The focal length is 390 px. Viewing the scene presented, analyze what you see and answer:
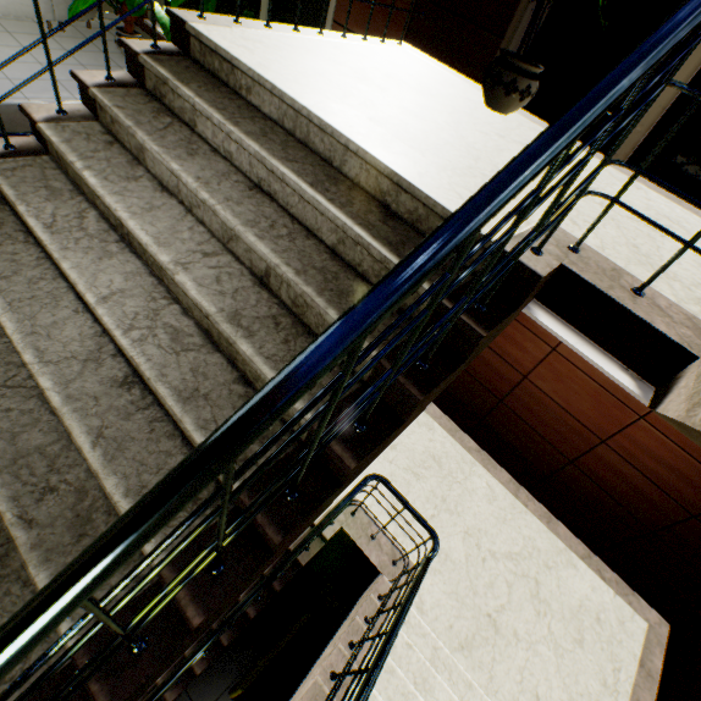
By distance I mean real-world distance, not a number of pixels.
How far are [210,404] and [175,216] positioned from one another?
3.33 feet

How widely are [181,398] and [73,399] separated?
0.46 m

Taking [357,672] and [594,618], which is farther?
[594,618]

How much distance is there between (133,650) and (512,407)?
171 inches

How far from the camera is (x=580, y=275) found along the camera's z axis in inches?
62.8

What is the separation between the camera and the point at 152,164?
2.08 metres

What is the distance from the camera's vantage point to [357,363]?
88 centimetres

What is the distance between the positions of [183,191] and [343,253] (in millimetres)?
901

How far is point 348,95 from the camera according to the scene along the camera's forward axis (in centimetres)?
225

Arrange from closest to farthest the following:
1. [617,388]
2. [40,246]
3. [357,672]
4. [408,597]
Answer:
[40,246], [357,672], [408,597], [617,388]

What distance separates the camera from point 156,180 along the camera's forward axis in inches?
82.3

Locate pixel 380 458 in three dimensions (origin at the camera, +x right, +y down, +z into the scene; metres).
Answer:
(0.37, 1.32, 4.79)

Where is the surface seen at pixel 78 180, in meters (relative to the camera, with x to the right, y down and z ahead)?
(-1.45, -0.91, 2.10)

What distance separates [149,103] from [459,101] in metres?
2.13

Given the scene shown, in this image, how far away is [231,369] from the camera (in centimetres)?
167

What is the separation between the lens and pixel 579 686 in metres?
3.80

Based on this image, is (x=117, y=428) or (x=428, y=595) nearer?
(x=117, y=428)

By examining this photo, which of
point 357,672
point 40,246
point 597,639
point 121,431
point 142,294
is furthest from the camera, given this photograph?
point 597,639

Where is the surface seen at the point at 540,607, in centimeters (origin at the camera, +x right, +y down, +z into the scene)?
(203, 275, 418)

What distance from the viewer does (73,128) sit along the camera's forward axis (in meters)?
2.18

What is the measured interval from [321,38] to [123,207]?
219 cm

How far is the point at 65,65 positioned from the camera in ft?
17.4

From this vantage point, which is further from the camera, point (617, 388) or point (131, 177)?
point (617, 388)
